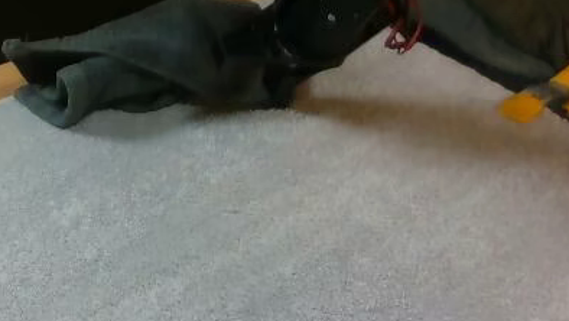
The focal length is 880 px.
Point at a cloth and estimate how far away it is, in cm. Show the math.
Position in the image: (194, 46)
Endpoints: (140, 12), (150, 110)
Apparent size = √((150 - 140)² + (110 - 12)²) = 99 px
Physical size ≈ 7.7 cm
Depth = focal length · physical size / apparent size = 880 · 7.7 / 99 = 68.4 cm
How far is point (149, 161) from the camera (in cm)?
67.5
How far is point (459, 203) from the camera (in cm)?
64.9
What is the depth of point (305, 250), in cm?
60.7
